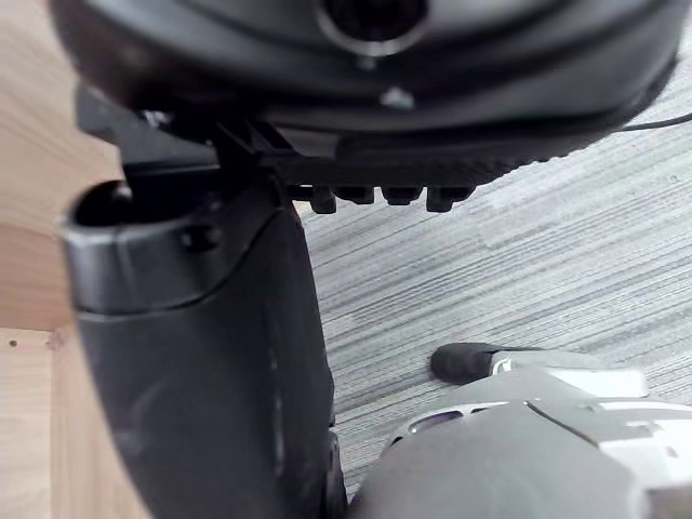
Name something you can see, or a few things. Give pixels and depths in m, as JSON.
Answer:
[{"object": "floor", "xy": [520, 271], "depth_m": 0.545}]

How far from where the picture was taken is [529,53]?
43mm

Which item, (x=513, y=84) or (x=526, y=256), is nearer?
(x=513, y=84)

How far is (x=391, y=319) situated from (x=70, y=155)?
0.51 m

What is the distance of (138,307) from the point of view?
1.95 inches

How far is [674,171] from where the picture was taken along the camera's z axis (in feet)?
1.70

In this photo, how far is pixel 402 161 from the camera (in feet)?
0.21

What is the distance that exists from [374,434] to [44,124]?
60.2cm

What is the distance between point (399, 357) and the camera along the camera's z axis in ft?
1.86

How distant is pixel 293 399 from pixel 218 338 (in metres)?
0.02

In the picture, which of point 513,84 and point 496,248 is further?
point 496,248

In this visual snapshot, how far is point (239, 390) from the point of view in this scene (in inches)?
2.23

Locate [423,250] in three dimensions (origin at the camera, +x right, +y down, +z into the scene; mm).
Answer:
(128, -26, 604)

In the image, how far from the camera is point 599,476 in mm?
62

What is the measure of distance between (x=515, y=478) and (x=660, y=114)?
749 mm

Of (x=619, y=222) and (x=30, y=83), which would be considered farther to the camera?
(x=619, y=222)

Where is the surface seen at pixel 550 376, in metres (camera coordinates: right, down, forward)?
(0.103, 0.059, 0.171)

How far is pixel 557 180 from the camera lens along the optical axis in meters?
0.57
